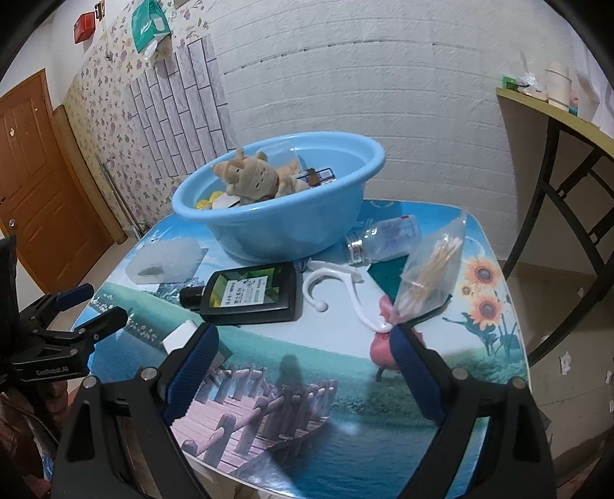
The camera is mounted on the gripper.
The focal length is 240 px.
How far off is the spot at pixel (x=174, y=86) from whoever took this picture, in m? Answer in JSON.
Answer: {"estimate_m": 0.660}
Report the depth value at the spot at pixel (x=154, y=97). Give it in m. Answer in JSON.
Answer: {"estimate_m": 0.708}
Are the camera and the spot at pixel (x=310, y=348) separated by more than 0.1 meters? Answer in JSON.
Answer: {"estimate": true}
Which is nearer in depth, the spot at pixel (x=295, y=278) or the spot at pixel (x=421, y=307)? Answer in JSON.
Answer: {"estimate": "spot at pixel (x=421, y=307)"}
What is the distance between the camera and the spot at pixel (x=415, y=279), in m? Answer in JSON.
Answer: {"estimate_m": 0.148}
What's the depth of the spot at pixel (x=228, y=135) in this frame, in m? Answer in JSON.
Answer: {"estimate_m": 0.785}
